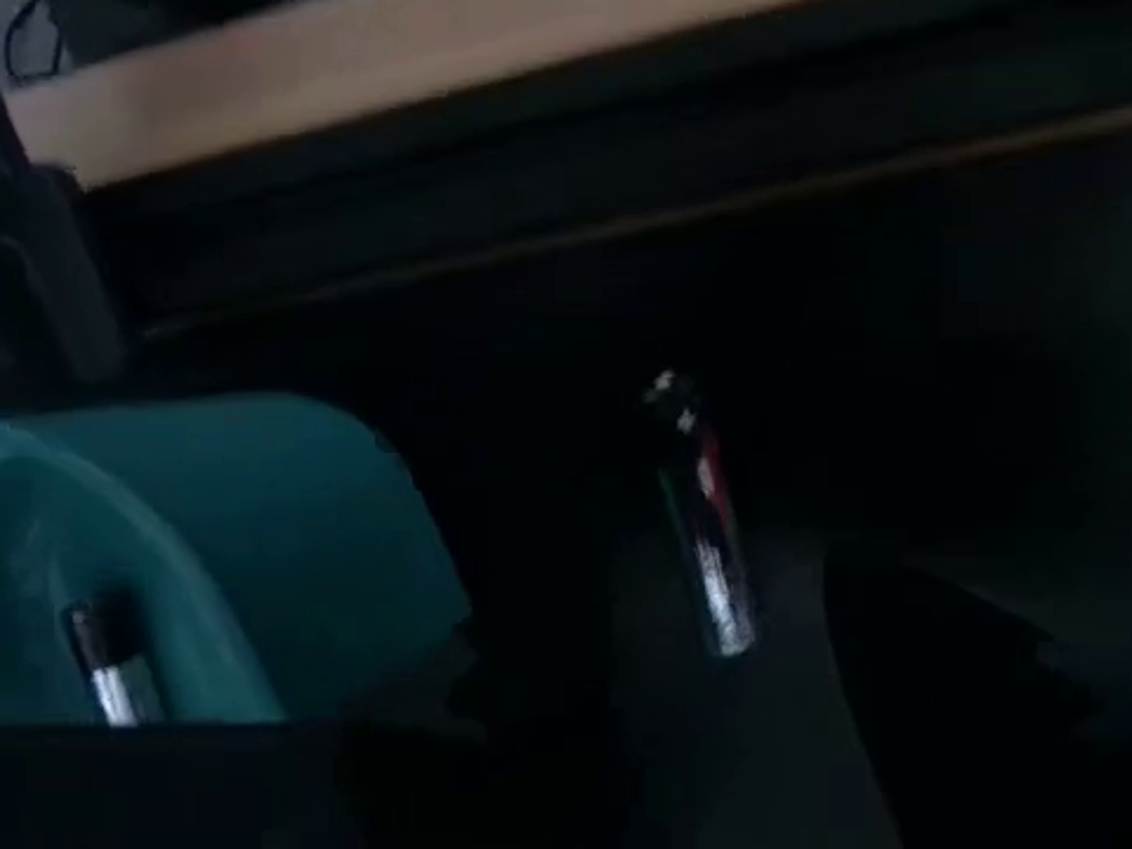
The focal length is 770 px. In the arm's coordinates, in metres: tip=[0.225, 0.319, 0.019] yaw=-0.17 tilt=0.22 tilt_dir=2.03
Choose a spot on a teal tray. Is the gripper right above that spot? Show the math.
Teal tray: pixel (239, 543)
Spot straight below the gripper: (719, 536)
Offset right in the image ≈ -0.058 m
Offset up in the image ≈ 0.008 m
Image right, in the arm's axes = (cos(yaw), sin(yaw)) = (cos(-0.17), sin(-0.17)) = (0.986, -0.169)
Image up, in the arm's axes = (-sin(yaw), cos(yaw)) = (0.169, 0.986)
Move = offset right × image right + offset up × image up = -0.058 × (0.986, -0.169) + 0.008 × (0.169, 0.986) = (-0.056, 0.018) m
Target = tip + move = (0.225, 0.319) + (-0.056, 0.018) = (0.169, 0.337) m
Distance to move = √((-0.056)² + 0.018²) = 0.059 m
Lined up (within 0.02 m)? 0.059 ≥ 0.02, so no
